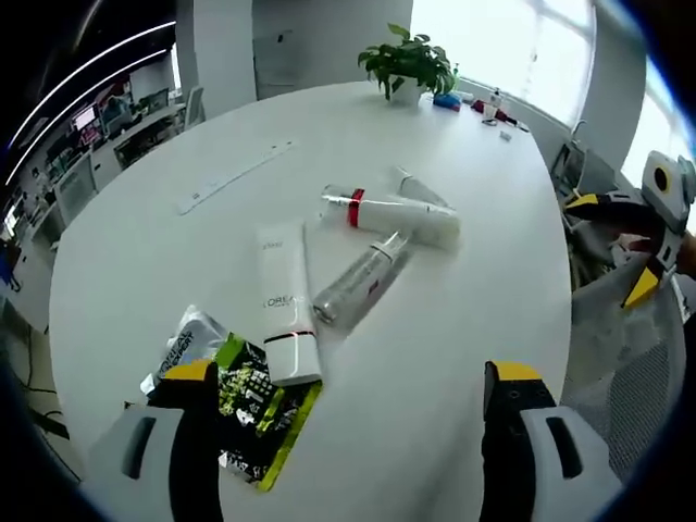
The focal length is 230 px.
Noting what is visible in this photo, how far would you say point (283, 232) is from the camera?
0.848ft

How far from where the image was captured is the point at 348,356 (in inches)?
7.33

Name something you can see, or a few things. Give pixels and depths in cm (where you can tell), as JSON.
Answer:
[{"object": "clear bottle", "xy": [357, 283]}, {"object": "long white strip", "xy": [234, 173], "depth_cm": 36.5}, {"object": "silver sachet", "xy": [184, 336], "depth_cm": 17.7}, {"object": "green sachet", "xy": [257, 409], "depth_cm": 14.8}, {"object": "potted plant", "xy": [412, 65]}, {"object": "small tube", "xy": [420, 190], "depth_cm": 29.5}]

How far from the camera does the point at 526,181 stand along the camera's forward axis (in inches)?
17.03

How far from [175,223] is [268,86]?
3585 millimetres

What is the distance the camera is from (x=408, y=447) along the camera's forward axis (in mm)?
136

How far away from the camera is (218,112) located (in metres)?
1.941

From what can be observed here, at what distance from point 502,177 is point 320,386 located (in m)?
0.534

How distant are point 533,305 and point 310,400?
274mm

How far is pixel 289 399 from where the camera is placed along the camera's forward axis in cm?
15.7

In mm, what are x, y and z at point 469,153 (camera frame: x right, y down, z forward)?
(292, -267, 475)

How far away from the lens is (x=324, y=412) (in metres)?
0.155

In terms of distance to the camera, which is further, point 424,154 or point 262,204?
point 424,154

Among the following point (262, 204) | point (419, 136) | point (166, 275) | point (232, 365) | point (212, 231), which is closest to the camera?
point (232, 365)

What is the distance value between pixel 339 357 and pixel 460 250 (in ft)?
0.637

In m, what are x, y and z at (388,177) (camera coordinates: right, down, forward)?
(0.060, -0.138, 0.361)

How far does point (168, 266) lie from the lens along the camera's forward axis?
0.231 metres

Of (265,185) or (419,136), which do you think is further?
(419,136)
